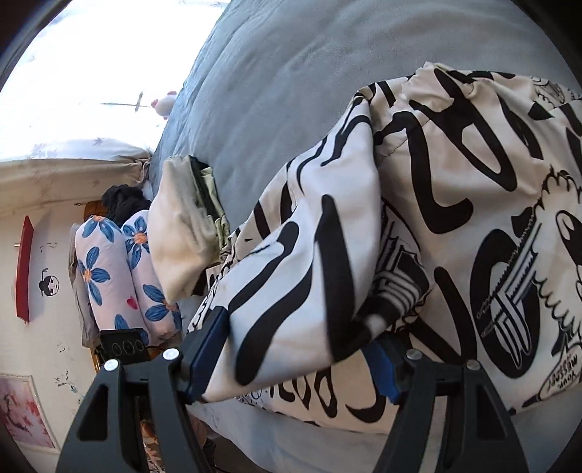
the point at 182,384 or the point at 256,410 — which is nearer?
the point at 182,384

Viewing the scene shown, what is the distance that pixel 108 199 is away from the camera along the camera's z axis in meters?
0.884

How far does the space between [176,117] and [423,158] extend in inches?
38.32

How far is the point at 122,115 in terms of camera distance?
0.804 metres

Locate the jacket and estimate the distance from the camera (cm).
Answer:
[473,204], 11.2 cm

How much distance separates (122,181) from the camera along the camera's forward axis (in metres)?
1.057

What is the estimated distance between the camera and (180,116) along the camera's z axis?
67.1 cm

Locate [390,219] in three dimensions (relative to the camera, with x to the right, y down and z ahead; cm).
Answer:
(6.8, -2.2, 14.3)

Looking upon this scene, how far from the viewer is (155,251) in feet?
1.687

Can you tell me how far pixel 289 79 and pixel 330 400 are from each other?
0.402 metres

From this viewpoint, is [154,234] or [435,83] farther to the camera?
[154,234]

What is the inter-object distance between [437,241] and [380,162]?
0.072m

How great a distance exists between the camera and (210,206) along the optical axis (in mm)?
430

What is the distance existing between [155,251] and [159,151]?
0.798m

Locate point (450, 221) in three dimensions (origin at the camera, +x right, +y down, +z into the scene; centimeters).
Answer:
(10.8, -2.0, 12.3)

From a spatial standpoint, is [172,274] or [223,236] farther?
[172,274]

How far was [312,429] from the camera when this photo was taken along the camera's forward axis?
25.2cm

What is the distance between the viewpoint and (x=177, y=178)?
43.3cm
